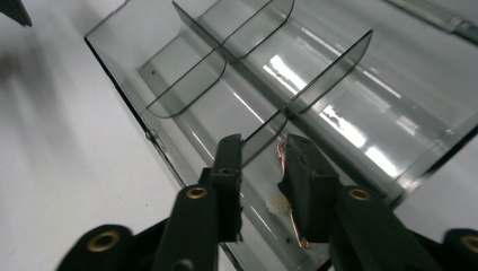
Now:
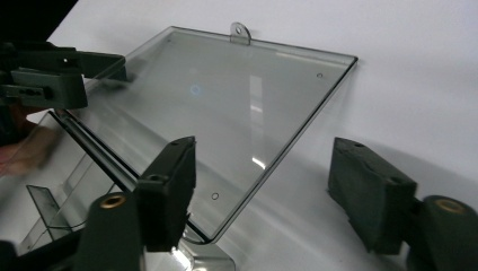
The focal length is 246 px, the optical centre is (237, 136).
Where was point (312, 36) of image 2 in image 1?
out of view
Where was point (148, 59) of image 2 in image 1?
out of view
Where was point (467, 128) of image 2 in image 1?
out of view
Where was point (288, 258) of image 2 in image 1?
out of view
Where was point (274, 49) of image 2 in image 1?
out of view
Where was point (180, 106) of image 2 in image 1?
out of view
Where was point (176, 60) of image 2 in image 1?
out of view
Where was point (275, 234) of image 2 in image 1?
out of view
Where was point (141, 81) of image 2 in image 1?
out of view
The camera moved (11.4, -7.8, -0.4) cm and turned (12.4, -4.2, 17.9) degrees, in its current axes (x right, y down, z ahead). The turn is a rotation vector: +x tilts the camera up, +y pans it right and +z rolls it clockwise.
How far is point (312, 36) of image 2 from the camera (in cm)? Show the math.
Match in image 1: out of view, so can't triangulate
Depth by eye ≈ 16.0 cm
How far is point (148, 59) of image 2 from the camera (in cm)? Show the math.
Match in image 1: out of view, so can't triangulate
Depth by eye ≈ 24.0 cm
